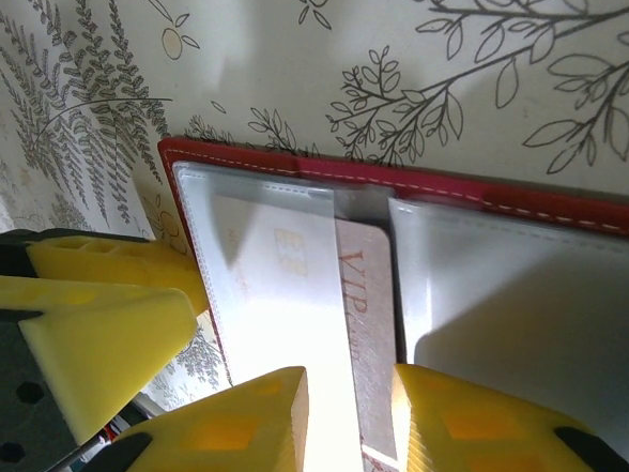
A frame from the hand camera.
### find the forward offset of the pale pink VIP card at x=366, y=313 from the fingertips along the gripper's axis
1.4 centimeters.

